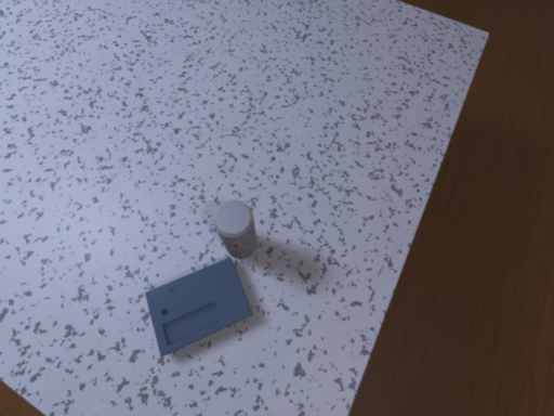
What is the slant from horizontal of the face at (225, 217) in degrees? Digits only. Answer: 0
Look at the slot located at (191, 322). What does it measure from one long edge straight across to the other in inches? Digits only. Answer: 1
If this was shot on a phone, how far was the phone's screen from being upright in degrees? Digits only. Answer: 67
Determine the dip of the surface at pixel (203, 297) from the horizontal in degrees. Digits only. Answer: 1
